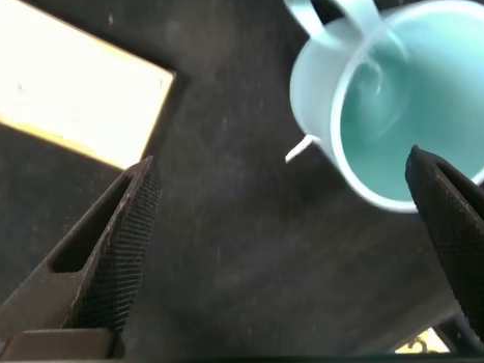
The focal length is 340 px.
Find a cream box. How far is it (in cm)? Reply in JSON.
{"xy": [54, 88], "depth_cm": 17.1}
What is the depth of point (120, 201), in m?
0.10
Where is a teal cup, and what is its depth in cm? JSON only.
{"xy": [418, 93], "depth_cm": 18.5}
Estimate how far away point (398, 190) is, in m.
0.14
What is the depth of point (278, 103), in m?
0.20
